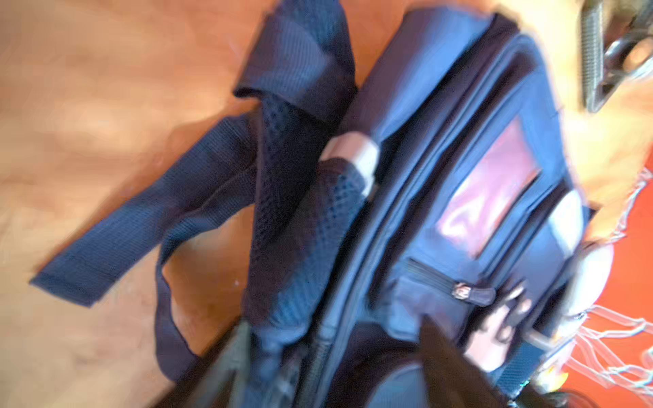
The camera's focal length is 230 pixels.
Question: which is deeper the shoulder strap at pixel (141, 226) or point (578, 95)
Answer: Point (578, 95)

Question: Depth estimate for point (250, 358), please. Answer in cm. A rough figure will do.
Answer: About 9cm

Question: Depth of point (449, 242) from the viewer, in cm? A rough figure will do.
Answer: About 15cm

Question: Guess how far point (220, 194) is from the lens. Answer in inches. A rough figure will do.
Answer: About 5in

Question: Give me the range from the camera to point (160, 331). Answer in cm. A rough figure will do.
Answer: About 14cm

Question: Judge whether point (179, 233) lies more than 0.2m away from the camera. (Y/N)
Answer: N

